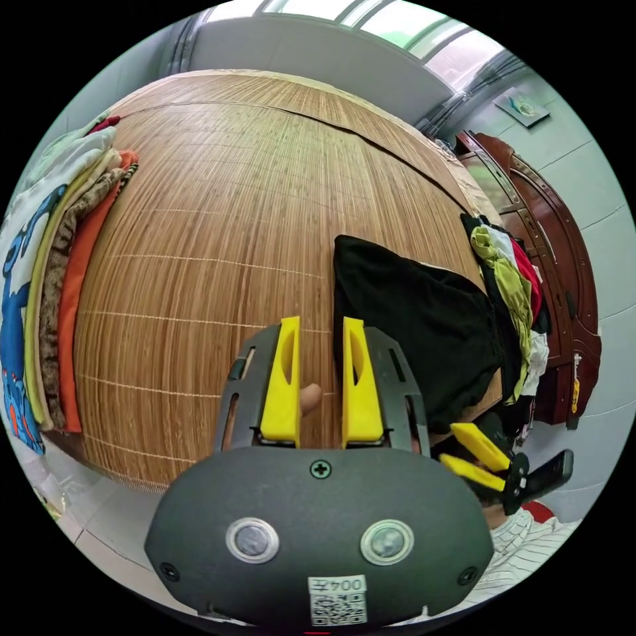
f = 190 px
<question>distance from camera to the point at x=306, y=243? A rough figure will do. Tell me briefly.</question>
<answer>The depth is 251 millimetres.</answer>
<question>Quick one: depth of the point at x=311, y=339? A rough figure will do. Tell me briefly.</question>
<answer>It's 223 millimetres away.</answer>
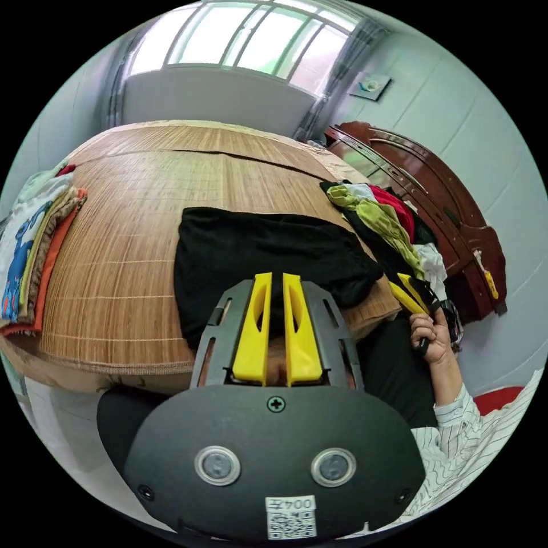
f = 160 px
<question>distance from camera to the point at x=140, y=358? A rough figure will do. Tell me briefly.</question>
<answer>The depth is 173 millimetres.</answer>
<question>Quick one: depth of the point at x=190, y=216? A rough figure will do. Tell me briefly.</question>
<answer>It's 310 millimetres away.</answer>
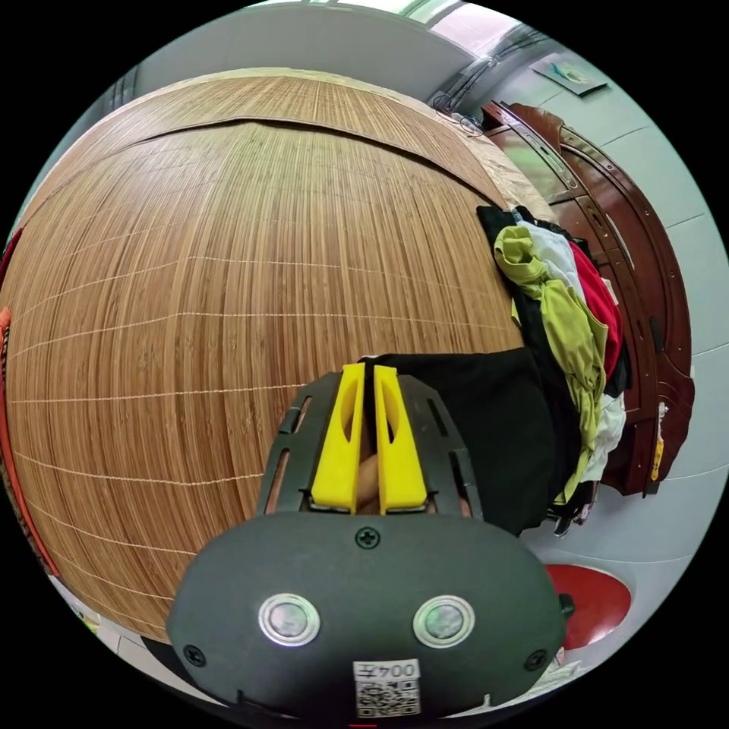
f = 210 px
<question>distance from camera to the point at x=330, y=269? A rough figure will do. Tell me briefly.</question>
<answer>The depth is 215 millimetres.</answer>
<question>Quick one: depth of the point at x=427, y=255? A rough figure will do. Tell me briefly.</question>
<answer>It's 283 millimetres away.</answer>
